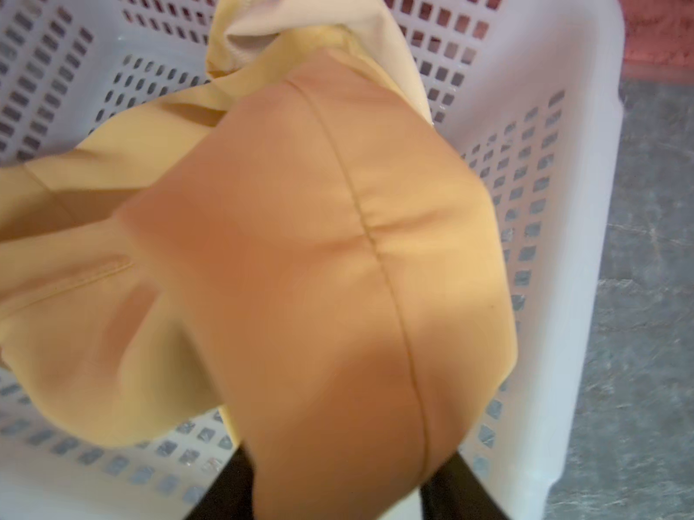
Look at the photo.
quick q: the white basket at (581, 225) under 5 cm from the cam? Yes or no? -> no
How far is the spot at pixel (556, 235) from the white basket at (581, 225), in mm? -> The distance is about 10 mm.
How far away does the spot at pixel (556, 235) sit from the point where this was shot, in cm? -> Somewhere near 11.5 cm.
